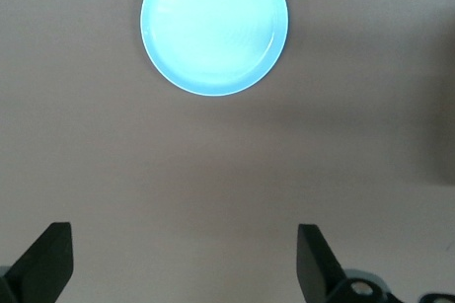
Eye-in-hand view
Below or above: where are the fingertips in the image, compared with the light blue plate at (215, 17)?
In the image, the fingertips are below the light blue plate at (215, 17).

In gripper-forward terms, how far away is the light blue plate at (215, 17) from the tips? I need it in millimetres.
340 mm more.

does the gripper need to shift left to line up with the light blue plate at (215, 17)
no

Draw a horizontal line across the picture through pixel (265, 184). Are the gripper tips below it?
Yes.

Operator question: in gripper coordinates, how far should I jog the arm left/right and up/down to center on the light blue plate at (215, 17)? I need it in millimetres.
The gripper should go 19 mm to the right and 140 mm up.

